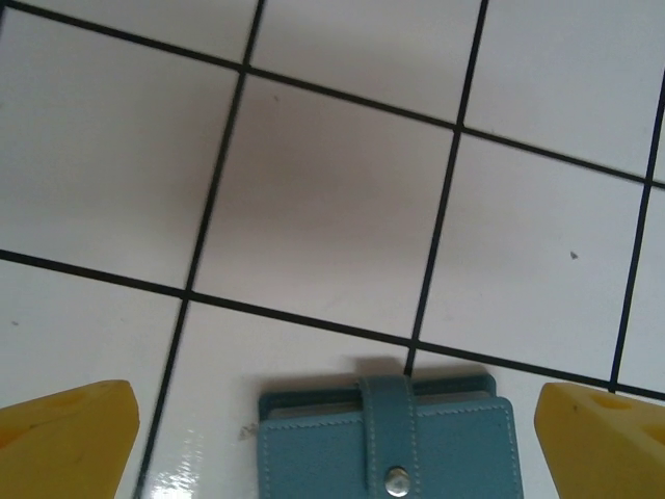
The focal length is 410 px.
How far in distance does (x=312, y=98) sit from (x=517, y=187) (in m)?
0.103

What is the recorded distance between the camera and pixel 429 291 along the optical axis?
0.183 meters

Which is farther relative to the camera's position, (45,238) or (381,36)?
(381,36)

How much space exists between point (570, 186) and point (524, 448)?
124 millimetres

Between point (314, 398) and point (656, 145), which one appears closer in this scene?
point (314, 398)

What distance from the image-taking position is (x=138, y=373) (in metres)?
0.167

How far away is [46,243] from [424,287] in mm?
159

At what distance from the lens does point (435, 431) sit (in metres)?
0.162

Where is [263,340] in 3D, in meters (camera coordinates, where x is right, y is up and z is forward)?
(-0.028, -0.037, 0.174)

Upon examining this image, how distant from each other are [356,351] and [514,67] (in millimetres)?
152

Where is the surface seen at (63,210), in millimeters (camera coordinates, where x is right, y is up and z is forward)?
(-109, 17, 166)

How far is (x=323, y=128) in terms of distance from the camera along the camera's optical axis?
0.591ft

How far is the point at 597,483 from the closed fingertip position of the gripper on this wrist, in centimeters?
5.2

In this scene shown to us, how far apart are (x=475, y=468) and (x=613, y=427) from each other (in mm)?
111

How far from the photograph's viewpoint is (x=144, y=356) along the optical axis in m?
0.168

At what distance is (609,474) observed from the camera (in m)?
0.071

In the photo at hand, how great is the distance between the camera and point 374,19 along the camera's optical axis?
185mm

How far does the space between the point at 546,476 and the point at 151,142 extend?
22.9 cm

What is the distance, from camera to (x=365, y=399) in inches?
6.38

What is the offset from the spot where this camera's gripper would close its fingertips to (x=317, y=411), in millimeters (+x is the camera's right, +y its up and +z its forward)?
(-7, -29, 70)

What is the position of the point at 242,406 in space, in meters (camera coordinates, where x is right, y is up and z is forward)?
(-0.037, -0.065, 0.172)

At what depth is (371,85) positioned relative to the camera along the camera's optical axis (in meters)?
0.184

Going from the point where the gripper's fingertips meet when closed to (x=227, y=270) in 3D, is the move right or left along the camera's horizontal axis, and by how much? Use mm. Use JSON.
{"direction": "left", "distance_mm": 45}

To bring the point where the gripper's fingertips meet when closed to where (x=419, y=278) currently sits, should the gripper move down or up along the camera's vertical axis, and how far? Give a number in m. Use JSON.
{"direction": "up", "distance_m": 0.023}

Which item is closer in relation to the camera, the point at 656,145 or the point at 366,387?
the point at 366,387
